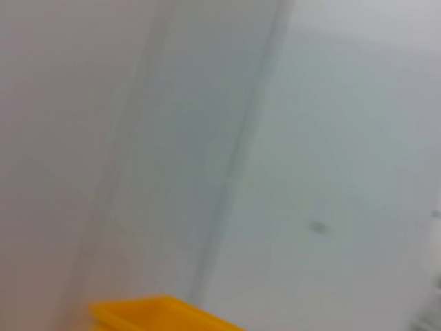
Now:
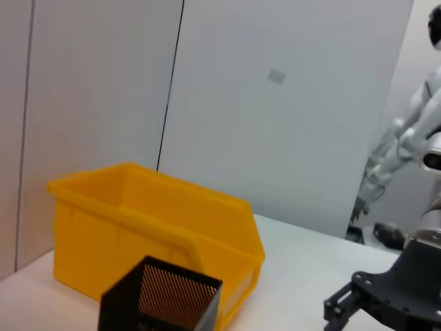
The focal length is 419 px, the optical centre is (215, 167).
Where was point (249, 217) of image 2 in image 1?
out of view
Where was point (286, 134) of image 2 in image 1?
[351, 295]
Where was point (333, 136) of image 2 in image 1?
[402, 303]
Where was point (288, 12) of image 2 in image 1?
[350, 179]
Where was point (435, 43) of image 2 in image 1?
out of view
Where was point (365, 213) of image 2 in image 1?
out of view
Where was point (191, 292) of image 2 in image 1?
out of view
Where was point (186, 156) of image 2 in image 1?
[246, 309]
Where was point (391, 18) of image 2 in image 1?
out of view
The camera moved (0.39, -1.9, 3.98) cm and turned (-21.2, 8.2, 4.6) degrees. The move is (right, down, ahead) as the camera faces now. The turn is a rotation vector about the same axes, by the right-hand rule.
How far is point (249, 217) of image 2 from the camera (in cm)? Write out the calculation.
Same point in image 1: out of view, so can't triangulate
Depth ≈ 50.1 cm
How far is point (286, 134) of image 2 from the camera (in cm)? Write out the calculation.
Same point in image 1: (351, 295)
Lens distortion: small
Corrected for the turn = (351, 295) rotated by (21.2, -8.2, -4.6) degrees = (286, 126)
Shift in y = 126 − 134 = -8 px, too small to triangulate
Depth ≈ 80.0 cm
